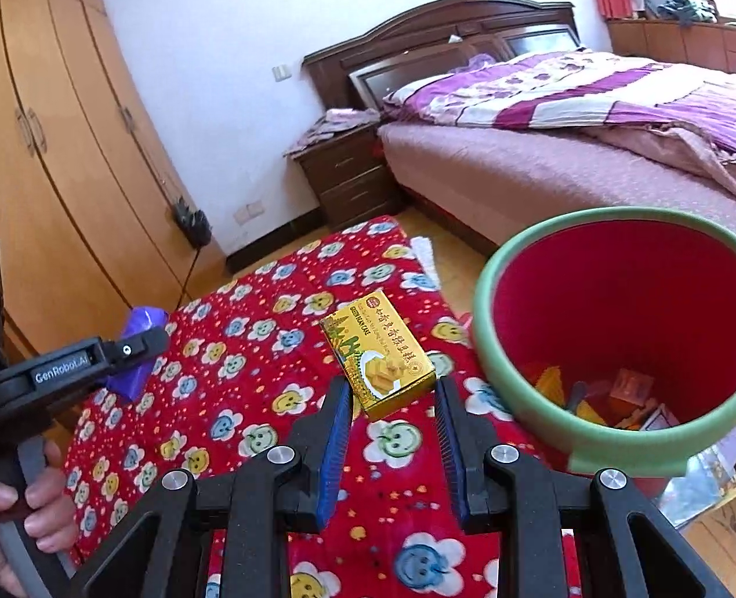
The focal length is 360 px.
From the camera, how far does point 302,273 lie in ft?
1.521

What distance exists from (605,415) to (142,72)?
7.637 feet

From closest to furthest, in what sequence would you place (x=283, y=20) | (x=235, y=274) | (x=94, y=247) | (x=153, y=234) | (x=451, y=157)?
(x=94, y=247) → (x=451, y=157) → (x=153, y=234) → (x=283, y=20) → (x=235, y=274)

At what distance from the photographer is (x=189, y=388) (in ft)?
1.195

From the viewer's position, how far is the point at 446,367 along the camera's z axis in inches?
9.49

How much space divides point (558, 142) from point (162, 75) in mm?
1952

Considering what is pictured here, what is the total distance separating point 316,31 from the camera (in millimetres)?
1578

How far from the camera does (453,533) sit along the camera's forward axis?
15.3cm

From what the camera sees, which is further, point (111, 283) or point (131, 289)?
point (131, 289)

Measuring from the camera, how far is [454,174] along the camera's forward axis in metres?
1.105

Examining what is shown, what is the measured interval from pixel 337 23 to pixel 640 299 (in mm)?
2069

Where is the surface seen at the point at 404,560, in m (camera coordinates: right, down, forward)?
(0.016, 0.138, 0.152)

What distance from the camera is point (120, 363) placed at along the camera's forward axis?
0.176 metres

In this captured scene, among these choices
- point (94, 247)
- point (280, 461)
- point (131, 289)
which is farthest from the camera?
point (131, 289)

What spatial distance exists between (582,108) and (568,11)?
2182 millimetres

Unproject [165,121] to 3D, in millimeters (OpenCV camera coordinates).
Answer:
(-1145, -965, 1577)

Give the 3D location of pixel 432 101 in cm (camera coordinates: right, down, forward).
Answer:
(27.6, -88.3, 140.9)

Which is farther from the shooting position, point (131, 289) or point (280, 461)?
point (131, 289)

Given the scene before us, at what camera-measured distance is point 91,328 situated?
0.652m

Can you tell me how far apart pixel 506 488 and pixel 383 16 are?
7.488 ft

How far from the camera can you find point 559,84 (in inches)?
46.05

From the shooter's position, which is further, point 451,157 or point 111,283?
point 451,157

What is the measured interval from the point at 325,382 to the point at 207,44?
203.8 cm
